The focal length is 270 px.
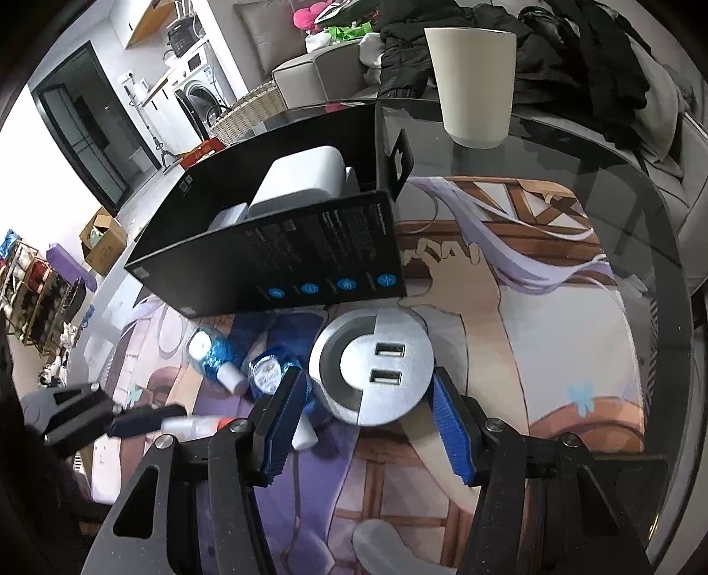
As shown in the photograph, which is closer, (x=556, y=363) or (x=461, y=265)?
(x=556, y=363)

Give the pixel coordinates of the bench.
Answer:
(620, 185)

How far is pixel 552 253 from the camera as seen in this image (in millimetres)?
147

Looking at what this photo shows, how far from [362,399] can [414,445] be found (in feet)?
0.114

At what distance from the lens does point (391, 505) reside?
101 millimetres

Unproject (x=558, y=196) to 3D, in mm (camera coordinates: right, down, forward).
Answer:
(160, -92, 171)

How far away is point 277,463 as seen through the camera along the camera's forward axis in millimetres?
69

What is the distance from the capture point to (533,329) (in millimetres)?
127

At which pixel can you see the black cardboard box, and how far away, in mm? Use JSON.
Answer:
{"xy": [282, 248], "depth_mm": 122}

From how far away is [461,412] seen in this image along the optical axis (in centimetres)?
8.2

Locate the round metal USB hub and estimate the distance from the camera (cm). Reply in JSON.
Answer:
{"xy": [371, 361], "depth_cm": 12.0}

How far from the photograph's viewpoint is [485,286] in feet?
0.481

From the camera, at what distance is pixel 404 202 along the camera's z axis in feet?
0.644

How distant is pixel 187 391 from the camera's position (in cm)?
15.4

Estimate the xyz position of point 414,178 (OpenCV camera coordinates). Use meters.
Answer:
(0.041, -0.109, 0.210)

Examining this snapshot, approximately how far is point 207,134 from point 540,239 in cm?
167.1

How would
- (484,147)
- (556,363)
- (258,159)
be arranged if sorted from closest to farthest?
(556,363)
(258,159)
(484,147)

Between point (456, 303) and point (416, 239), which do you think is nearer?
point (456, 303)

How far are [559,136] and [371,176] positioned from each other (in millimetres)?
283

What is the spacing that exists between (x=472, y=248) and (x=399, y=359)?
3.61 inches
